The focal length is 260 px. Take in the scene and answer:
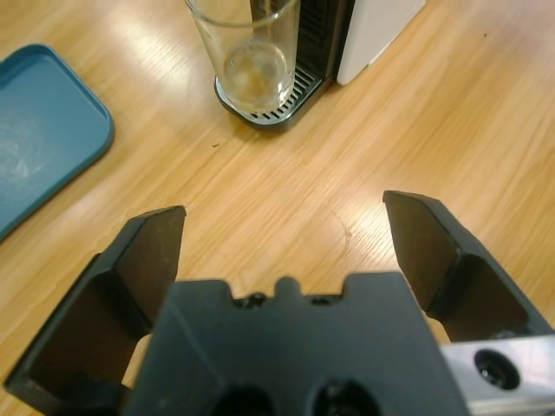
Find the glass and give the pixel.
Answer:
(248, 53)

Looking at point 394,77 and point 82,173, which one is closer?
point 82,173

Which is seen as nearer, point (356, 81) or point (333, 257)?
point (333, 257)

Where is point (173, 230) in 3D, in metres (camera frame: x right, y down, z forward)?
(-0.046, 0.002, 0.106)

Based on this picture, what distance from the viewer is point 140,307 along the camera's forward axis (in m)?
0.08

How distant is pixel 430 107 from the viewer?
0.26m

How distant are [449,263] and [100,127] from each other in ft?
1.01

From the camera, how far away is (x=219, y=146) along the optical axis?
249 mm

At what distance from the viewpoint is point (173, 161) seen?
246 millimetres

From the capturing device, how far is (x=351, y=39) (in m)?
0.20

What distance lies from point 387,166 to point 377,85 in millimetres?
90

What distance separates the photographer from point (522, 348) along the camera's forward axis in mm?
48

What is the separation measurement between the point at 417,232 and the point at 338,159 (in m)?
0.17

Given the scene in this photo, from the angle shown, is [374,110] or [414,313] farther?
[374,110]

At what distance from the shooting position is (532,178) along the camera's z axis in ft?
0.79

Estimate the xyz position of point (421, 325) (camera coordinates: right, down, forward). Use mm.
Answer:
(26, 19, 48)

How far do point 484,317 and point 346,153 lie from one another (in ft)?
0.66

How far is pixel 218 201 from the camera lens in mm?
238
